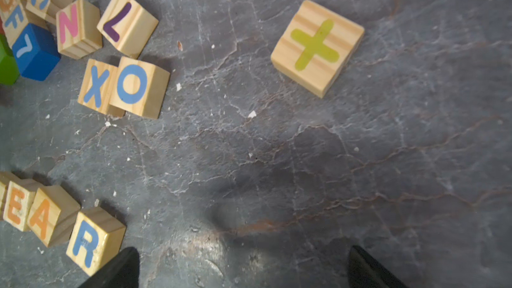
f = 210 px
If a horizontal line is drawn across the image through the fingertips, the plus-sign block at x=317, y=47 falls above it.
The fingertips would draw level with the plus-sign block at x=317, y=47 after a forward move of 41 millimeters.
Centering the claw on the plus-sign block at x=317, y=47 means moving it 32 millimeters right and 81 millimeters up.
